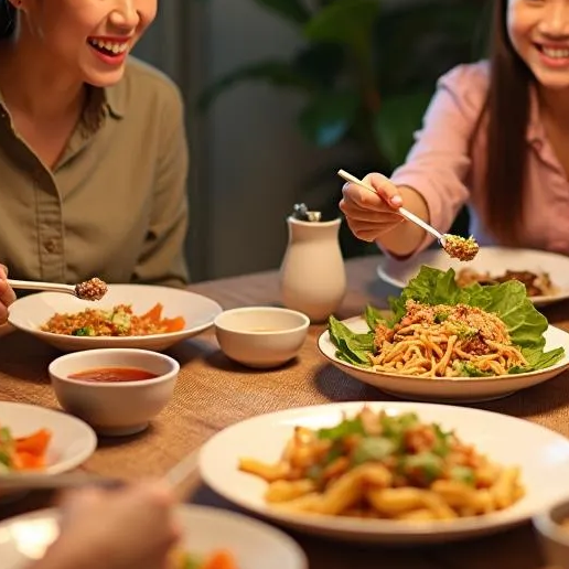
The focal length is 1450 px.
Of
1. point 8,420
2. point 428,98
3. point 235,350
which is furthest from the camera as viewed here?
point 428,98

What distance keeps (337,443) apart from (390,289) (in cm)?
109

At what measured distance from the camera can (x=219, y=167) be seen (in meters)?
5.03

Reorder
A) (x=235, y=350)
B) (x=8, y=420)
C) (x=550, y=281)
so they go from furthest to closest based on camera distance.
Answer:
(x=550, y=281) → (x=235, y=350) → (x=8, y=420)

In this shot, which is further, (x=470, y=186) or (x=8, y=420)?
(x=470, y=186)

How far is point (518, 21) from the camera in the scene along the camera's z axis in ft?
9.47

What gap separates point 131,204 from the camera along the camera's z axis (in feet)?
9.24

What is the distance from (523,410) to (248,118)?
3104 mm

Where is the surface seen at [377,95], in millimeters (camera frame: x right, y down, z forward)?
(305, -621, 4719)

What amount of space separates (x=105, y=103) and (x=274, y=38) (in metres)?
2.28

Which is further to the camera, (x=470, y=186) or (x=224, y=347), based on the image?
(x=470, y=186)

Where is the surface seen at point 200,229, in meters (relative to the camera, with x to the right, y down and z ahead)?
(-0.29, -0.19, 5.09)

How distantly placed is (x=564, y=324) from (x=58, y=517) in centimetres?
122

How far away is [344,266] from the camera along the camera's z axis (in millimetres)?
2723

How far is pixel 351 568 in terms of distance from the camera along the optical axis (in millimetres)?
1572

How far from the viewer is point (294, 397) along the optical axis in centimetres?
210

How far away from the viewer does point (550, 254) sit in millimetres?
2778

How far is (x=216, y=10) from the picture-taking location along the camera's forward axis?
192 inches

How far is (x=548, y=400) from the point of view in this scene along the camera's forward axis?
2.10m

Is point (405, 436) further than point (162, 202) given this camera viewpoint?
No

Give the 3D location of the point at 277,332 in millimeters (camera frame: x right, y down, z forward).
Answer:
(-10, 72, 2204)

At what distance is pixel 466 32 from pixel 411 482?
332cm

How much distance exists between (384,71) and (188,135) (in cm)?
73
